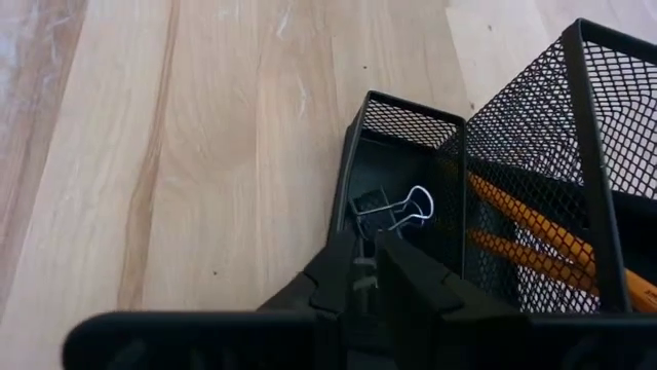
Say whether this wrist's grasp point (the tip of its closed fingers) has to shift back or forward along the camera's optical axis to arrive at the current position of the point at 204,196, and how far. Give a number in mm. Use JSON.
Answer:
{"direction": "forward", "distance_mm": 90}

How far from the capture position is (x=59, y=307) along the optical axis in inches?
6.61

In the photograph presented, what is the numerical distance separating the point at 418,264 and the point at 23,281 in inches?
7.88

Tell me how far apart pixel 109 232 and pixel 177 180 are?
4.5 centimetres

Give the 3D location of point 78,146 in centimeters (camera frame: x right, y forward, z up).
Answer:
(-14.4, 18.8, 2.3)

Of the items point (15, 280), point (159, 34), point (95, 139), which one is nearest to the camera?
point (15, 280)

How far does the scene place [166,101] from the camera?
0.207 metres

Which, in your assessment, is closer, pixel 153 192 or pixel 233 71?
pixel 153 192

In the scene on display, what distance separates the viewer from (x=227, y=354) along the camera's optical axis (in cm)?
3.5

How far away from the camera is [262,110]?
222mm

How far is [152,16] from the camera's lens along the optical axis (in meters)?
0.218

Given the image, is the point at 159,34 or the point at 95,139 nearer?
the point at 95,139

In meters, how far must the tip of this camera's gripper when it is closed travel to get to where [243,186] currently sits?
0.118

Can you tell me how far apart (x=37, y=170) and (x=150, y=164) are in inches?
2.22

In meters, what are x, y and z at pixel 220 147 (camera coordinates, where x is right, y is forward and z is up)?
(-0.069, 0.208, 0.024)

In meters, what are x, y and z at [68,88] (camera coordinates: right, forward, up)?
(-0.154, 0.193, 0.057)

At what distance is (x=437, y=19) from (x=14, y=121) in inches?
12.11

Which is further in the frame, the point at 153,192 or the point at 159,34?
the point at 159,34

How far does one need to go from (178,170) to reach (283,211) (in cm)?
6.8

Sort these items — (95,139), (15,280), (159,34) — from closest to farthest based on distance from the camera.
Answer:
(15,280), (95,139), (159,34)

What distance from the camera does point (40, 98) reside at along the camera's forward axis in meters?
0.188

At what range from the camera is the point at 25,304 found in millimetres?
165

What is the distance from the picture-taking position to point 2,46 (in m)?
0.189

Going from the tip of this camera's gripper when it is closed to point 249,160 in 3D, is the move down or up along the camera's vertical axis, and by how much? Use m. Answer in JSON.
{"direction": "up", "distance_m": 0.035}

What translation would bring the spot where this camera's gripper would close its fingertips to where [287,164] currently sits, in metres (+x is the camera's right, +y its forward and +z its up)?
(-0.038, 0.108, 0.032)

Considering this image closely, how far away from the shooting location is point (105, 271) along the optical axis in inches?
6.94

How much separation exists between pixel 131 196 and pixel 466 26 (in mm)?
297
